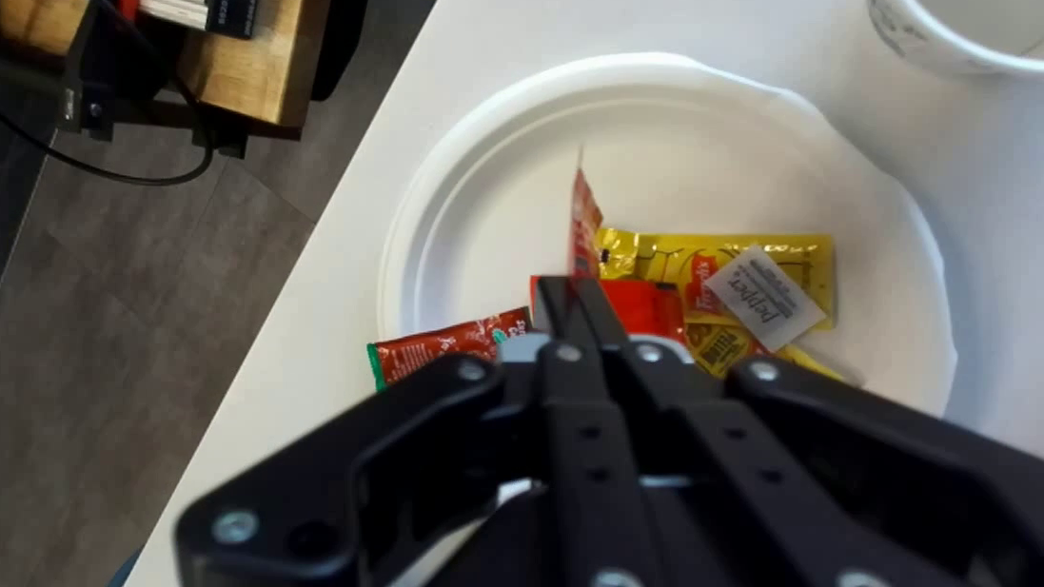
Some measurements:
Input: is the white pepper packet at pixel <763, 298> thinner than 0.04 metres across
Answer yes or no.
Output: Yes.
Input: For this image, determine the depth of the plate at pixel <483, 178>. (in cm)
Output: 31.0 centimetres or so.
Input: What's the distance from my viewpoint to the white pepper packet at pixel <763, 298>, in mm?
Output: 272 millimetres, roughly.
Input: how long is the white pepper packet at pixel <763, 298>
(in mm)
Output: About 39 millimetres, I think.
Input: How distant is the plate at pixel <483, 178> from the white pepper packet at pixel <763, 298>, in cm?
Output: It's about 12.4 centimetres.
